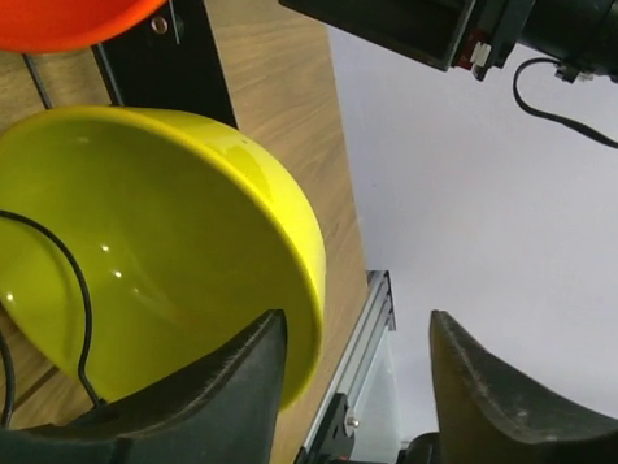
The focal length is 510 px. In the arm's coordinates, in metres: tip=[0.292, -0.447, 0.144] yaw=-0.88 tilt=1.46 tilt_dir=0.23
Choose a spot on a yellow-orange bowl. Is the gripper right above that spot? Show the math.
Yellow-orange bowl: pixel (191, 233)
Where the gripper would land: (44, 331)
Offset right in the picture ≈ 0.014 m
Offset up in the picture ≈ 0.036 m
Picture right, in the arm's axes = (cos(yaw), sin(yaw)) = (cos(-0.88), sin(-0.88)) = (0.637, -0.771)
Picture up, in the arm's axes = (-sin(yaw), cos(yaw)) = (0.771, 0.637)
Move = offset right * picture right + offset up * picture up = 0.014 * (0.637, -0.771) + 0.036 * (0.771, 0.637) = (0.037, 0.012) m
New position = tip + move = (0.292, -0.447) + (0.037, 0.012) = (0.329, -0.435) m
Length of the move = sqrt(0.037^2 + 0.012^2) = 0.039 m
Lined up (within 0.02 m)? 0.039 >= 0.02, so no
